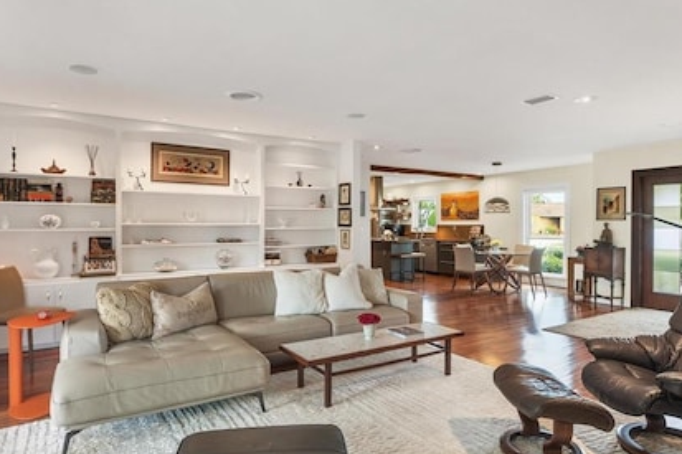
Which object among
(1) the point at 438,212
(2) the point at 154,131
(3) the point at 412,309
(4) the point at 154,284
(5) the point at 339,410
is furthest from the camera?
(1) the point at 438,212

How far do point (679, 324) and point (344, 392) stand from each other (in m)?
2.33

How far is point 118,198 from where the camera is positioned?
16.8 feet

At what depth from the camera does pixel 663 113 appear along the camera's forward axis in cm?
472

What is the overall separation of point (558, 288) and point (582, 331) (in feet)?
12.9

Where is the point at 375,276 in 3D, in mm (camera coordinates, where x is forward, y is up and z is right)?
(4897, -535, 369)

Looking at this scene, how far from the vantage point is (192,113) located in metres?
4.78

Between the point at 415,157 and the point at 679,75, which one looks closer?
the point at 679,75

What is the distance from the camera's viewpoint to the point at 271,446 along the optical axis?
5.94 feet

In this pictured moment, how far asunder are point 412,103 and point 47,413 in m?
3.84

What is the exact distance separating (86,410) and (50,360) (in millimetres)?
2190

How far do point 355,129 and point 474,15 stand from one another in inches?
125

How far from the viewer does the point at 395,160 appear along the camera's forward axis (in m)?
8.22

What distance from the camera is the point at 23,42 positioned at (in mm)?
2876

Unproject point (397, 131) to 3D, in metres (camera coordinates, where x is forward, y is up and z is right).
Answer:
(5.68, 1.20, 0.70)

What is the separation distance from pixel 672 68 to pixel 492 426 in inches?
113

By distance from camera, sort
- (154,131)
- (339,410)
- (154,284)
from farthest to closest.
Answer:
(154,131)
(154,284)
(339,410)

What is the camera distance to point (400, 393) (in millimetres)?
3329

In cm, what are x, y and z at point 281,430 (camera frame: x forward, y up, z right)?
(196, -88, -26)

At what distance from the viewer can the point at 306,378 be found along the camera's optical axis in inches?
144

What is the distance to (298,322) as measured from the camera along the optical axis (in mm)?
3934

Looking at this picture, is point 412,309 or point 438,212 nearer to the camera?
point 412,309

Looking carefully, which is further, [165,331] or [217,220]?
[217,220]
